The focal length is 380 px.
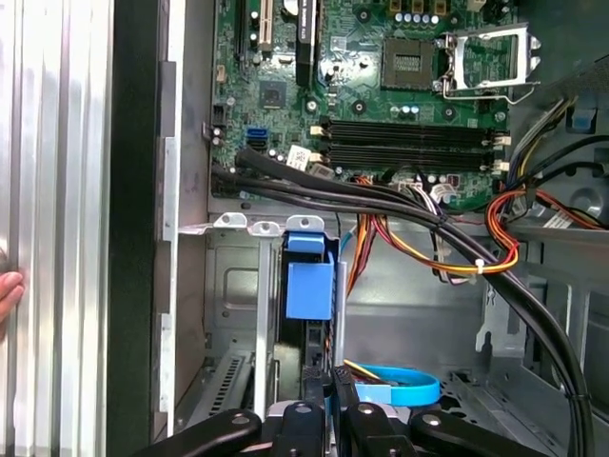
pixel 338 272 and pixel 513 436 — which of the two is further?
pixel 513 436

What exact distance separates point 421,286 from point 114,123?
0.901ft

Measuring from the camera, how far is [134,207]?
15.5cm

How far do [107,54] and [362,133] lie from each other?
0.750 ft

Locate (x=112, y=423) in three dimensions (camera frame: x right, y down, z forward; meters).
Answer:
(-0.082, 0.081, 0.159)

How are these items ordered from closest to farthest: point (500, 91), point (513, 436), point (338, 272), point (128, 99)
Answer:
point (128, 99)
point (338, 272)
point (513, 436)
point (500, 91)

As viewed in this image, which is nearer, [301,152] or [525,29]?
[301,152]

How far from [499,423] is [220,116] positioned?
0.996ft

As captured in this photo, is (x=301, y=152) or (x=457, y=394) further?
(x=457, y=394)

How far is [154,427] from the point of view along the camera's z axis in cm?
16.4

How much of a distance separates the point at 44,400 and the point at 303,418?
1.116ft

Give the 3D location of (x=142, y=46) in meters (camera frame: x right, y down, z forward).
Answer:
(-0.067, -0.076, 0.153)

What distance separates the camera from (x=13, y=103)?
1.056 ft

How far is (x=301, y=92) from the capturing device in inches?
12.16

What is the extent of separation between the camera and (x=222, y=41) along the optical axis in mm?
307

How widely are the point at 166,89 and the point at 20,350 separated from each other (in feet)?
1.018

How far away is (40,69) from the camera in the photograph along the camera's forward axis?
32.1cm

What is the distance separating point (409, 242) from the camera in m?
0.335

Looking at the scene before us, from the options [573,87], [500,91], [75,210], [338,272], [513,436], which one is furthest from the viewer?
[75,210]

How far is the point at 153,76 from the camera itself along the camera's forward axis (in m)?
0.153

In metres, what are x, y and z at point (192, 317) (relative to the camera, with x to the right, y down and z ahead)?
(-0.084, 0.064, 0.283)

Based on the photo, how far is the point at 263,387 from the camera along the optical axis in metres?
0.181

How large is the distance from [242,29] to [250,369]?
0.271 metres
